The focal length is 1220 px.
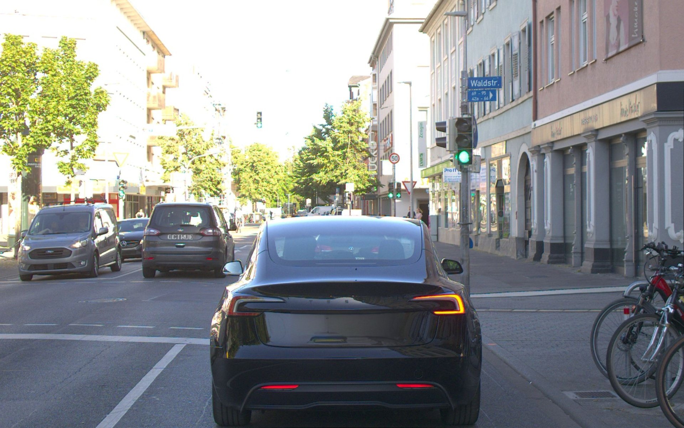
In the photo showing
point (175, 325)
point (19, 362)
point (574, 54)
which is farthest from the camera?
point (574, 54)

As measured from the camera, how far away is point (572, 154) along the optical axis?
32594 mm

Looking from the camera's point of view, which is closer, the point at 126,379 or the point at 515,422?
the point at 515,422

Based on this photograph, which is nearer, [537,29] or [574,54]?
[574,54]

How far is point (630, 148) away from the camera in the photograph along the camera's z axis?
27.6m

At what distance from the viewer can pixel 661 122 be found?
75.6 feet

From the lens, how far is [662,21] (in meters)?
23.3

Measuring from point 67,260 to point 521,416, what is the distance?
2059 cm

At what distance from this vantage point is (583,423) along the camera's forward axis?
8816 mm

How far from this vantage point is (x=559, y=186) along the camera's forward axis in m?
32.7

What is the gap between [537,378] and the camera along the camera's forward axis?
1088 centimetres

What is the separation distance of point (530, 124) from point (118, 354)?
26.8 m

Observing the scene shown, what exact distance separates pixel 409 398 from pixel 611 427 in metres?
1.91

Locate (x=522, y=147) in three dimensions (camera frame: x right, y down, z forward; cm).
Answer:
(588, -198, 3932)

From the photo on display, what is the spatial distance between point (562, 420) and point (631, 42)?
58.1 ft

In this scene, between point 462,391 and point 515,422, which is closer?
point 462,391

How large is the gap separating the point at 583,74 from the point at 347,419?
79.2 ft

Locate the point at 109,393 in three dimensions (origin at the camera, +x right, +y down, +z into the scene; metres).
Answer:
(-1.90, 1.50, 10.06)

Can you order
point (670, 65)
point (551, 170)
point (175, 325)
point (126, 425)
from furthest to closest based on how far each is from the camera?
point (551, 170) > point (670, 65) > point (175, 325) > point (126, 425)

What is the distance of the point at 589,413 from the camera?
9.04 metres

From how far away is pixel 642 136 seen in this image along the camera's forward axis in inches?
1003

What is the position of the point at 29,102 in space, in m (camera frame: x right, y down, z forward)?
(-10.26, -3.52, 40.34)

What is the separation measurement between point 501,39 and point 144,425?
36713mm
